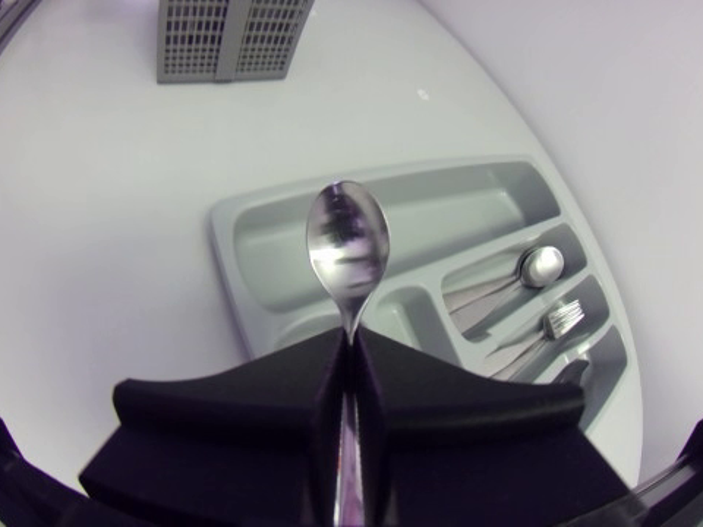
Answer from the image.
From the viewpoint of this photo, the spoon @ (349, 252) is 10.6 cm away.
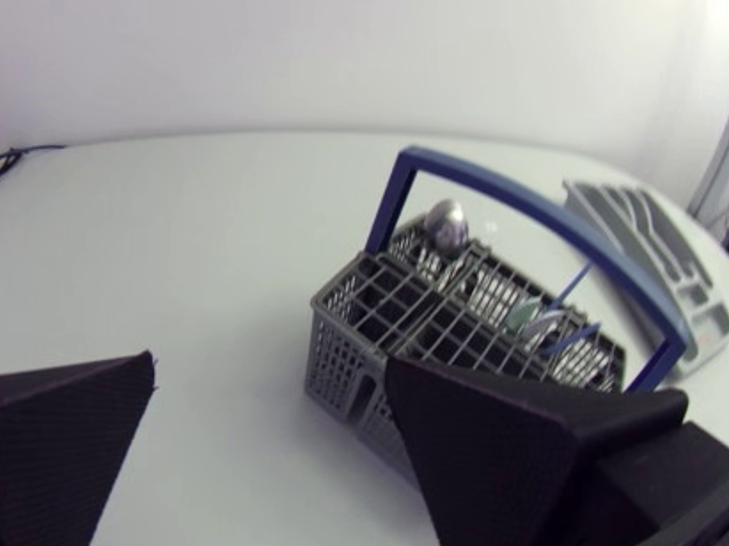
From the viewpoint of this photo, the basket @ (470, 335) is 26.4 cm away.
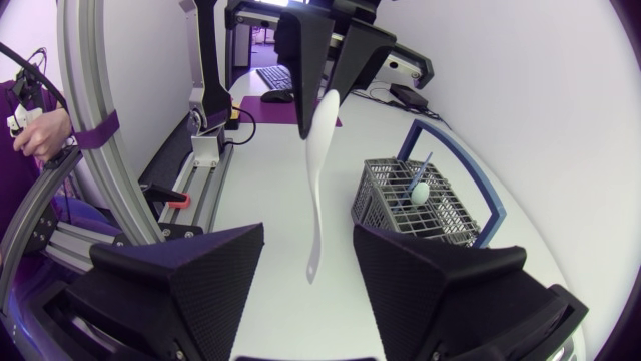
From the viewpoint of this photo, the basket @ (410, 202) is 31.3 cm away.
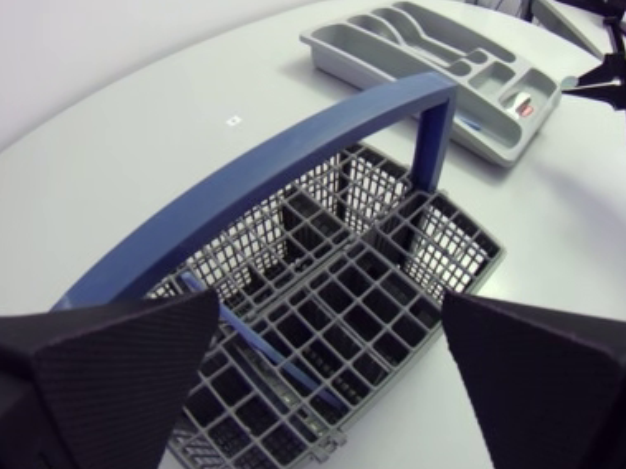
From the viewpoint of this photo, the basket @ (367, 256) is 22.5 cm away.
